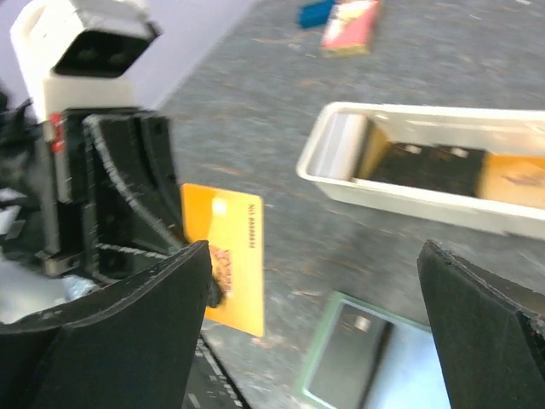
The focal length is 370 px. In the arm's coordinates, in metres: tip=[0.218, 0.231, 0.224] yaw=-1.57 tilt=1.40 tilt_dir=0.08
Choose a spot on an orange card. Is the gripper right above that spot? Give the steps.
Orange card: pixel (220, 212)
Going straight down, the gripper lands at: (412, 332)
Error right in the image ≈ -0.062 m
Error up in the image ≈ 0.035 m
Image right, in the arm's axes = (cos(yaw), sin(yaw)) = (cos(-1.57), sin(-1.57)) = (0.001, -1.000)
Image up, in the arm's axes = (-sin(yaw), cos(yaw)) = (1.000, 0.001)
Move = error right × image right + error up × image up = -0.062 × (0.001, -1.000) + 0.035 × (1.000, 0.001) = (0.035, 0.062) m
Target = tip + move = (0.218, 0.231) + (0.035, 0.062) = (0.253, 0.293) m
Length of the move = √(0.035² + 0.062²) = 0.071 m
Lined up (within 0.02 m)? 0.071 ≥ 0.02, so no
